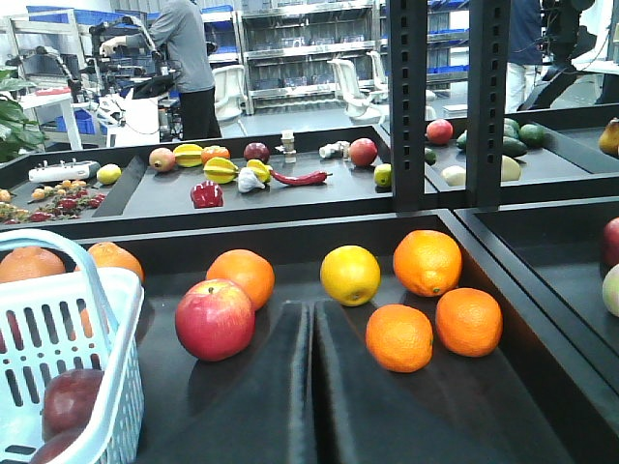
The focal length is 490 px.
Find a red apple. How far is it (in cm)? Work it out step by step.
Pixel: (216, 318)
Opposite edges: (215, 279), (215, 361)
Size in pixels = 361 − 279 = 82 px
Actual size ≈ 9.9 cm
Depth = focal length × actual size / size in pixels = 490 × 9.9 / 82 = 59.2 cm
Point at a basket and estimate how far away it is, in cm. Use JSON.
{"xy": [44, 304], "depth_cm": 50.9}
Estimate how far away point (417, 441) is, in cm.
6.4
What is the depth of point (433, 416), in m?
0.07
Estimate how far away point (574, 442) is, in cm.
42.7
